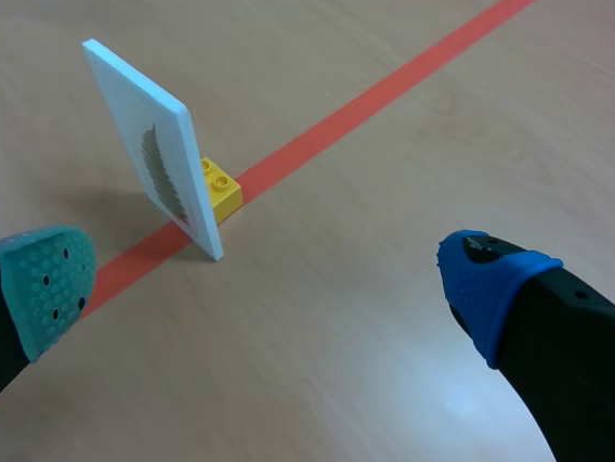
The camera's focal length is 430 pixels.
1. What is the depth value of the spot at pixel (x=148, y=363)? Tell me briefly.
About 225 mm from the camera.
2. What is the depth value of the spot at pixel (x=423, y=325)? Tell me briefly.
About 238 mm from the camera.
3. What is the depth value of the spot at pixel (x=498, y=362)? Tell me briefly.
About 95 mm from the camera.
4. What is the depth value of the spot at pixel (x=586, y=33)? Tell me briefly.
About 360 mm from the camera.
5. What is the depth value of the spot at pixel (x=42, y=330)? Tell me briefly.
About 97 mm from the camera.
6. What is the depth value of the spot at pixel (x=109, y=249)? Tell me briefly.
About 255 mm from the camera.
